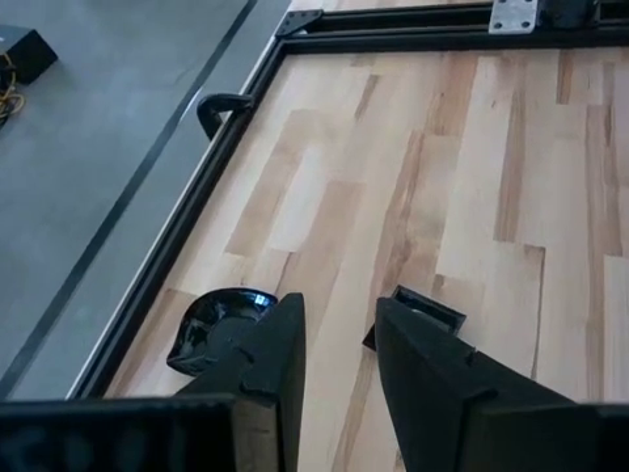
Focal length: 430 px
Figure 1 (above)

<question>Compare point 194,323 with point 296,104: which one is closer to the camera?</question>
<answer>point 194,323</answer>
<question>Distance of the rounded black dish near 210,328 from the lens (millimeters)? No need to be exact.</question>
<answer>~388 mm</answer>
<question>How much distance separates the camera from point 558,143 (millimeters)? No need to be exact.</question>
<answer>~433 mm</answer>
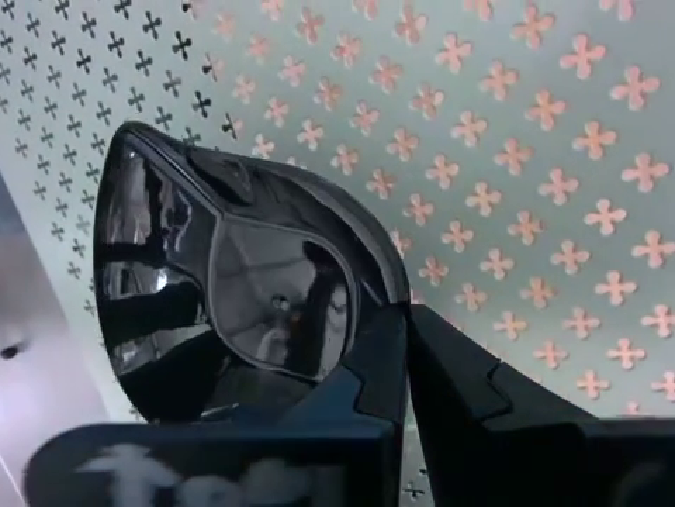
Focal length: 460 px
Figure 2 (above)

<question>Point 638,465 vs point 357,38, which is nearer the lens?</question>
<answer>point 638,465</answer>
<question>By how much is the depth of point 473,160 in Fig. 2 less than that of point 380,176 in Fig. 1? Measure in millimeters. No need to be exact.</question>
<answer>365 mm</answer>
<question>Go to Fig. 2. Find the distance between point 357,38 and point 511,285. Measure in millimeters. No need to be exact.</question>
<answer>~67 mm</answer>
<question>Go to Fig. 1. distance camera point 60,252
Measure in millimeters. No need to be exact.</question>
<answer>~1760 mm</answer>
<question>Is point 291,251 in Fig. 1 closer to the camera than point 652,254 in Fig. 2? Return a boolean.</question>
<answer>false</answer>
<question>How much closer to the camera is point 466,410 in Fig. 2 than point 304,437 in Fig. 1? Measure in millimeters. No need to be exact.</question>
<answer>270 mm</answer>
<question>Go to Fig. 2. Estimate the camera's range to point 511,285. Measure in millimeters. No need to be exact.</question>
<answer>~105 mm</answer>
